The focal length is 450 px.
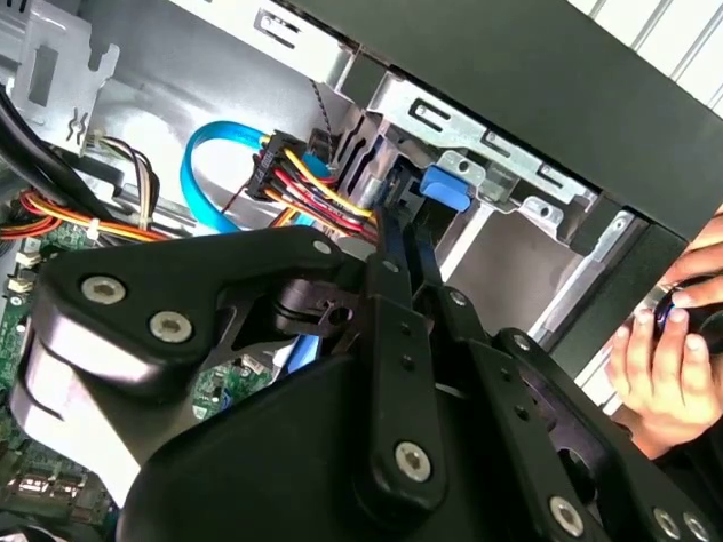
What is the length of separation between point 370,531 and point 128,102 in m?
0.287

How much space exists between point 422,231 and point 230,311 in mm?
79

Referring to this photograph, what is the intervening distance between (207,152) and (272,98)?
54 mm

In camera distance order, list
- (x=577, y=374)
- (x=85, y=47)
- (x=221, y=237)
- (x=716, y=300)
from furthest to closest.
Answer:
(x=716, y=300) > (x=85, y=47) > (x=577, y=374) > (x=221, y=237)

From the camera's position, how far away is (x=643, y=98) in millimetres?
131

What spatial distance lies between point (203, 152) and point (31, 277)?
0.130 m

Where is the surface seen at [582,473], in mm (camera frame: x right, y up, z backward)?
(47, -44, -96)

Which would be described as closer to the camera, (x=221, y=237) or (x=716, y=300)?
(x=221, y=237)

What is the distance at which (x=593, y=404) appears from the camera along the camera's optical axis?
0.105 meters

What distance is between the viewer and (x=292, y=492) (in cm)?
6.0

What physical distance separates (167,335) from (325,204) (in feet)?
0.314

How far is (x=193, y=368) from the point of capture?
0.070m

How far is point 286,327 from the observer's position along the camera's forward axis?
0.368ft

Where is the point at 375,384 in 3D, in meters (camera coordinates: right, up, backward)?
(0.002, -0.019, -0.075)

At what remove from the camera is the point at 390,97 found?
127mm

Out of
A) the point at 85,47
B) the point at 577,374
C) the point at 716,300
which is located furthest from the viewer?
the point at 716,300

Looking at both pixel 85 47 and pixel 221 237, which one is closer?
pixel 221 237

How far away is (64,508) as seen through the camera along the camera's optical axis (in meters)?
0.355

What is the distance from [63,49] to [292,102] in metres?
0.121

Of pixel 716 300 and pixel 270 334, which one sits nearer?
pixel 270 334

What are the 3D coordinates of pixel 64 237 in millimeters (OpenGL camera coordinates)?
(-189, 22, -286)

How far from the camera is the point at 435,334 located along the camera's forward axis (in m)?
0.116

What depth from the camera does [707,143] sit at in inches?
5.49
